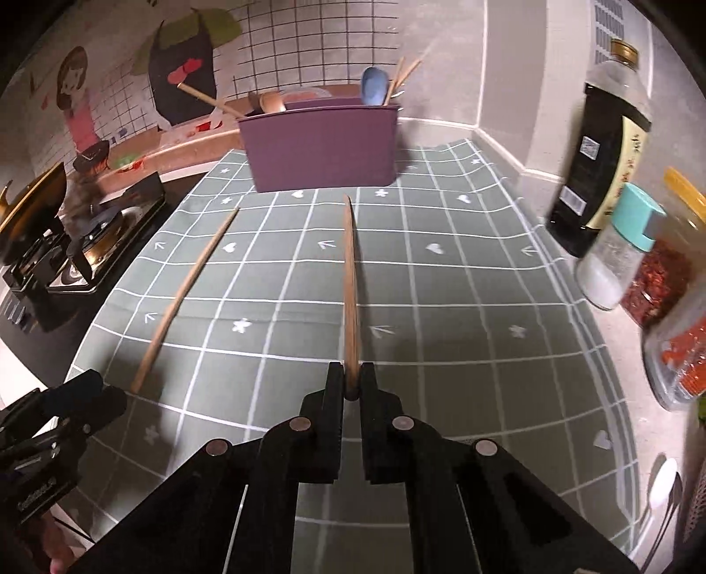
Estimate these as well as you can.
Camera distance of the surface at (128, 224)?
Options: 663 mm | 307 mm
307 mm
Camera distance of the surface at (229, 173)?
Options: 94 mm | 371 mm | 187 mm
371 mm
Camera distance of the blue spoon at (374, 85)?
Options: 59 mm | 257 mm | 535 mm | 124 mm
257 mm
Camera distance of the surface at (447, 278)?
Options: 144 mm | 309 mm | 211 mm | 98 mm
211 mm
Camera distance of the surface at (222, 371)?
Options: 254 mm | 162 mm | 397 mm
162 mm
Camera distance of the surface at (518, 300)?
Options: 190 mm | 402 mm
190 mm
